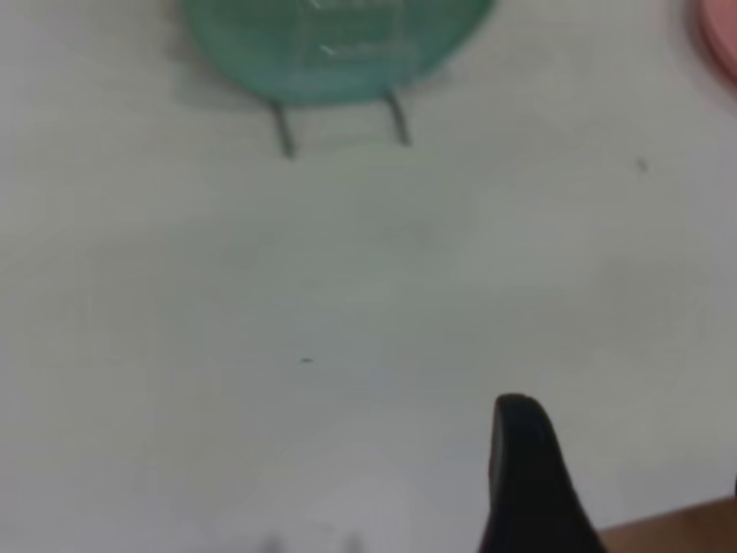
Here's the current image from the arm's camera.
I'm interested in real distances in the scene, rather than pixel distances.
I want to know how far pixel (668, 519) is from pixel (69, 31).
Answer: Best guess: 510 millimetres.
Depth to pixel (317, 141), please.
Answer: Approximately 496 millimetres.
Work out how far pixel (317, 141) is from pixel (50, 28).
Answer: It comes to 203 millimetres.
